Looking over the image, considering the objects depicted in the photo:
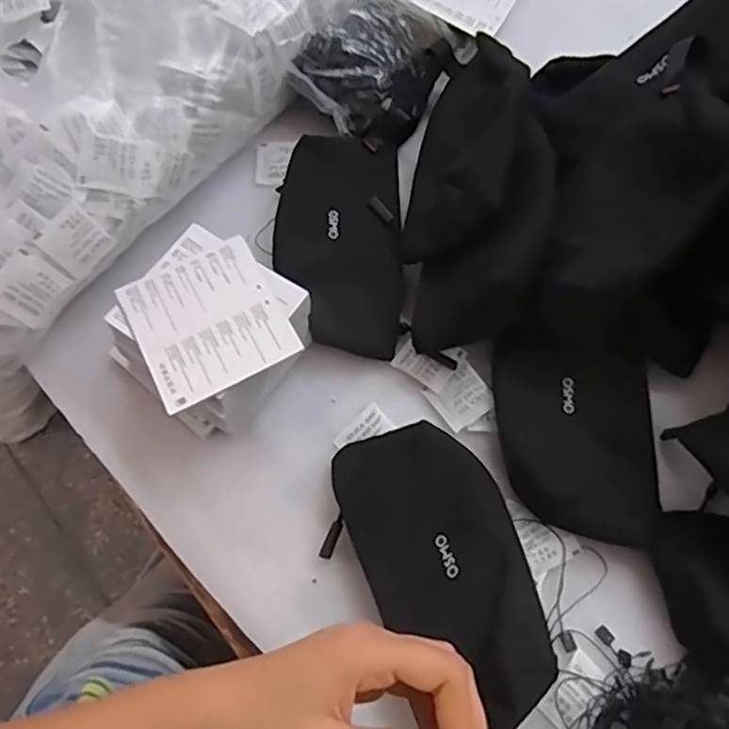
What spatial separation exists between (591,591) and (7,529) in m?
1.163

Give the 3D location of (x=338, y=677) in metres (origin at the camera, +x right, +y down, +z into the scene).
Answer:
(-0.011, 0.128, 0.265)

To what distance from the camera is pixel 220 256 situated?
432mm

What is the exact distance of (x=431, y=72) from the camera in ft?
1.826

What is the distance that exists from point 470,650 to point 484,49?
1.379 ft

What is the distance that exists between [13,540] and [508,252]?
3.807ft

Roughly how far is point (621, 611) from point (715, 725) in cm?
7.2

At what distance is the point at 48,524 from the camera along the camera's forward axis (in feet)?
4.022

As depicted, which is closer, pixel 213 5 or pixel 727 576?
pixel 727 576

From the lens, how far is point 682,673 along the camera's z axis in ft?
1.234

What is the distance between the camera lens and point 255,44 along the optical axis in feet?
1.658

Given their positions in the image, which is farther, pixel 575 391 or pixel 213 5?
pixel 213 5

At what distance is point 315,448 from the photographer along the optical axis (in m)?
0.446

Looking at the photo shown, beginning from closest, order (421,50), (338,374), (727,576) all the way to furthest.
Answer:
(727,576)
(338,374)
(421,50)

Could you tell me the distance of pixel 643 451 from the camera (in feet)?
1.356

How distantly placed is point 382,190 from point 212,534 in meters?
0.283

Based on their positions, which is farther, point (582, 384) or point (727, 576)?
point (582, 384)

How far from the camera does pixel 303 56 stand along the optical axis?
52.0cm

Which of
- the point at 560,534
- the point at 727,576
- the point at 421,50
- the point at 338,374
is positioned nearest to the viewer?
the point at 727,576

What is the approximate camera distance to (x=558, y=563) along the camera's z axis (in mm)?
403

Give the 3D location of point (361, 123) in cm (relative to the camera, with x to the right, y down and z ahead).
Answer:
(-0.3, -20.0, 53.6)

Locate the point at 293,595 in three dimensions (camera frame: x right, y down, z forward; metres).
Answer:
(-0.045, 0.145, 0.406)

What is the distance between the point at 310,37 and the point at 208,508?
14.73 inches
